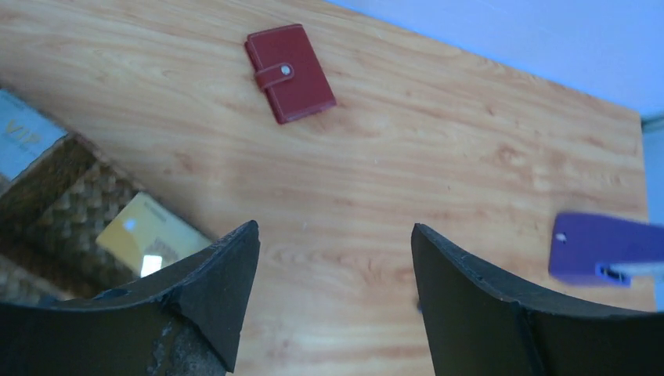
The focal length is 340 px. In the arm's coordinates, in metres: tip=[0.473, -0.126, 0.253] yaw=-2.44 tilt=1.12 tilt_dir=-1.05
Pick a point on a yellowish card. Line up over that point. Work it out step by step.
Yellowish card: at (153, 235)
Spot straight below the gripper: (256, 247)
Gap right in the picture ≈ -0.098 m
Gap up in the picture ≈ 0.007 m
Picture right, in the arm's axes = (cos(yaw), sin(yaw)) = (cos(-2.44), sin(-2.44)) = (-0.764, -0.645)
Picture up, in the arm's axes = (-sin(yaw), cos(yaw)) = (0.645, -0.764)
Move = gap right × picture right + gap up × picture up = -0.098 × (-0.764, -0.645) + 0.007 × (0.645, -0.764) = (0.079, 0.058) m
Goal = tip + move = (0.473, -0.126) + (0.079, 0.058) = (0.552, -0.068) m
Distance to move = √(0.079² + 0.058²) = 0.098 m
Lined up to begin with (within 0.02 m)? 0.098 ≥ 0.02, so no
